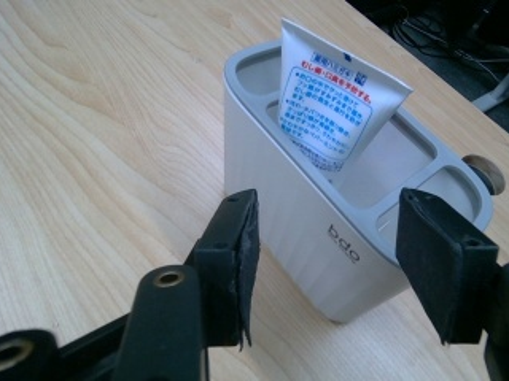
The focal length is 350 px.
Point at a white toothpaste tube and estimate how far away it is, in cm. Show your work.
Location: (341, 97)
Endpoints: (281, 66), (373, 137)
Size in pixels = sqrt((373 - 281)^2 + (137 - 66)^2) = 116 px
Actual size ≈ 5.3 cm
Distance from the camera = focal length * actual size / size in pixels = 350 * 5.3 / 116 = 16.0 cm
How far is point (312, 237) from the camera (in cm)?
18.3
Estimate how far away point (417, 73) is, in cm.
42.0
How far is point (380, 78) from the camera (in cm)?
13.9
